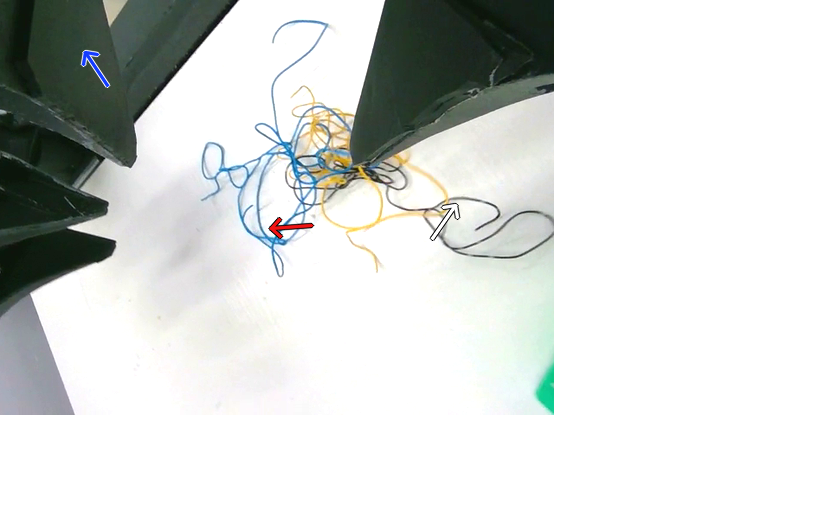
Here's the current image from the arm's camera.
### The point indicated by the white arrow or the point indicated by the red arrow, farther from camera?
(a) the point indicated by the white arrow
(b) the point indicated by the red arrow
b

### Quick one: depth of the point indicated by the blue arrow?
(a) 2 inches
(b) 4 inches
b

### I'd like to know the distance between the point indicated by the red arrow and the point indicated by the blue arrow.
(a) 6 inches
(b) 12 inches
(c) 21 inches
b

